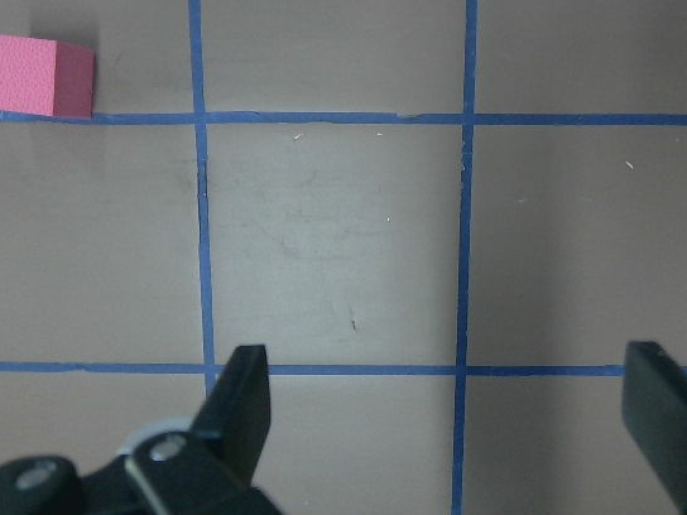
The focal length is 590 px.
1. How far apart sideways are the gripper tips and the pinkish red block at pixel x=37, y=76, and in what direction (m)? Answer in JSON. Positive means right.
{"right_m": -0.306}
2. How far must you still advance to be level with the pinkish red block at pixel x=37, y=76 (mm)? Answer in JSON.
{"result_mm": 319}
